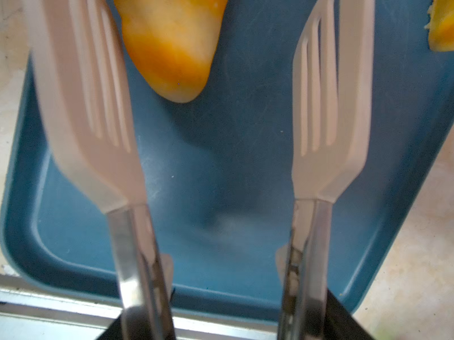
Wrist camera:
viewer distance to the tray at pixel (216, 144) ... 12.6 cm
the tray alignment move from the gripper axis ... left: 0.8 cm and up: 4.3 cm
